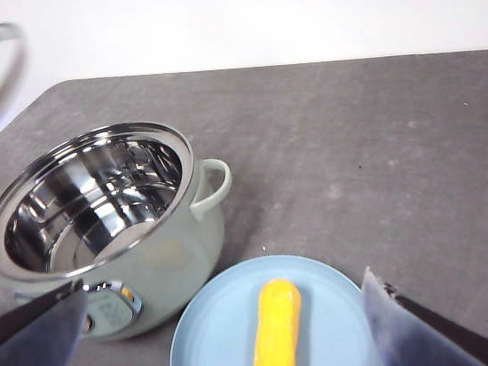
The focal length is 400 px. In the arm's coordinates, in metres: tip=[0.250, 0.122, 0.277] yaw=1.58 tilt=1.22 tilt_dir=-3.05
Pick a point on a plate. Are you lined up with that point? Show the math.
Plate: at (213, 354)
Going straight down, the gripper lands: below the picture
Gap right in the picture ≈ -0.072 m
Gap up in the picture ≈ 0.121 m
Picture right, in the arm's axes = (cos(yaw), sin(yaw)) = (cos(1.58), sin(1.58)) = (-0.009, 1.000)
Picture up, in the arm's axes = (-sin(yaw), cos(yaw)) = (-1.000, -0.009)
Move = gap right × picture right + gap up × picture up = -0.072 × (-0.009, 1.000) + 0.121 × (-1.000, -0.009) = (-0.120, -0.073) m
New position = tip + move = (0.250, 0.122) + (-0.120, -0.073) = (0.130, 0.049) m
Distance to move = √((-0.120)² + (-0.073)²) = 0.140 m
Lined up (within 0.02 m)? 0.140 ≥ 0.02, so no
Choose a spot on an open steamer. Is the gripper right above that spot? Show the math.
Open steamer: at (177, 240)
Going straight down, the gripper lands: below the picture
Gap right in the picture ≈ -0.084 m
Gap up in the picture ≈ 0.185 m
Picture right, in the arm's axes = (cos(yaw), sin(yaw)) = (cos(1.58), sin(1.58)) = (-0.009, 1.000)
Picture up, in the arm's axes = (-sin(yaw), cos(yaw)) = (-1.000, -0.009)
Move = gap right × picture right + gap up × picture up = -0.084 × (-0.009, 1.000) + 0.185 × (-1.000, -0.009) = (-0.184, -0.086) m
New position = tip + move = (0.250, 0.122) + (-0.184, -0.086) = (0.066, 0.036) m
Distance to move = √((-0.184)² + (-0.086)²) = 0.203 m
Lined up (within 0.02 m)? 0.203 ≥ 0.02, so no
